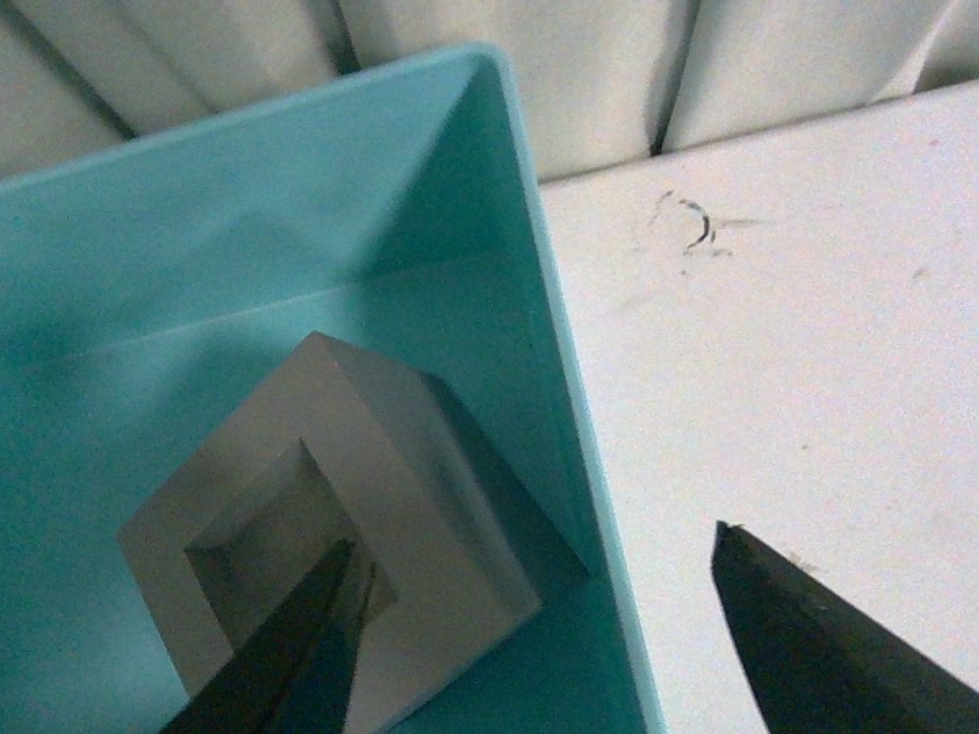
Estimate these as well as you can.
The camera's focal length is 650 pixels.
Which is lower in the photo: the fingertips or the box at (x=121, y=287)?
the fingertips
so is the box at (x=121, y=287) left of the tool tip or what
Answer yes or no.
yes
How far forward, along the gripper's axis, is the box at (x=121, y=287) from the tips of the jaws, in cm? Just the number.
18.4
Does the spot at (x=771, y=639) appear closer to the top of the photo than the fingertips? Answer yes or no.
no
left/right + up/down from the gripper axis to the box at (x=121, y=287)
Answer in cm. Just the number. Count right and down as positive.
[-14.9, 2.6]
